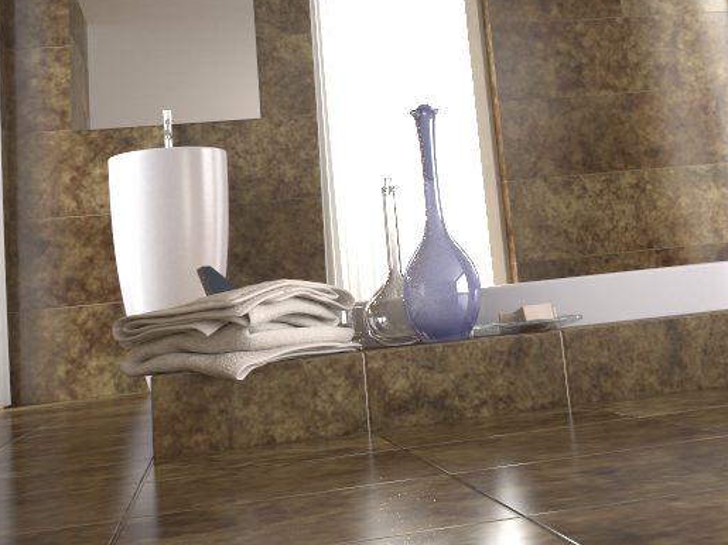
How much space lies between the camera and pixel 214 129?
17.2 feet

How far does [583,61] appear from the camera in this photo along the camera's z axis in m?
5.45

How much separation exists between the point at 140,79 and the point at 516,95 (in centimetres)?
163

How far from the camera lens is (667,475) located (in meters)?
1.18

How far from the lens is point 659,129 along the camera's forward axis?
548 centimetres

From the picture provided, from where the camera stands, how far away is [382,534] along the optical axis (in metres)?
1.05

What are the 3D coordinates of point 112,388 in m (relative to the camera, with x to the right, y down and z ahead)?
(-0.98, 0.43, 5.15)

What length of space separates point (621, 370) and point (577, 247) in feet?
11.0

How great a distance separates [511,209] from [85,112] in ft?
6.07

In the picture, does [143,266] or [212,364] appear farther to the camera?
[143,266]

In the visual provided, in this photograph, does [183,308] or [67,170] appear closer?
[183,308]

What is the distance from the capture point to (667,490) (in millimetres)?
1090

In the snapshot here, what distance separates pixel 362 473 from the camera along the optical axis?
148 cm

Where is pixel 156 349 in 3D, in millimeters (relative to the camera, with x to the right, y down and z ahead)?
(-331, 115, 2080)

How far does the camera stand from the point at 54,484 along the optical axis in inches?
70.2

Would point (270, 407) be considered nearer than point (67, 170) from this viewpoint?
Yes

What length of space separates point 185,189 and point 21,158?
81 centimetres

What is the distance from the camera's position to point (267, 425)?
79.9 inches

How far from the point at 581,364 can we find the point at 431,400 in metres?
0.26

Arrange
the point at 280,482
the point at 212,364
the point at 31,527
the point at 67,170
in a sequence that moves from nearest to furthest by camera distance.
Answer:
1. the point at 31,527
2. the point at 280,482
3. the point at 212,364
4. the point at 67,170

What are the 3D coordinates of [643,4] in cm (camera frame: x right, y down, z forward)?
(130, -123, 550)

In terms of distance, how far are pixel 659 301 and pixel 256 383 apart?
0.75 m

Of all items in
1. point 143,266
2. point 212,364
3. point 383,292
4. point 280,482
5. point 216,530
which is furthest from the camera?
point 143,266
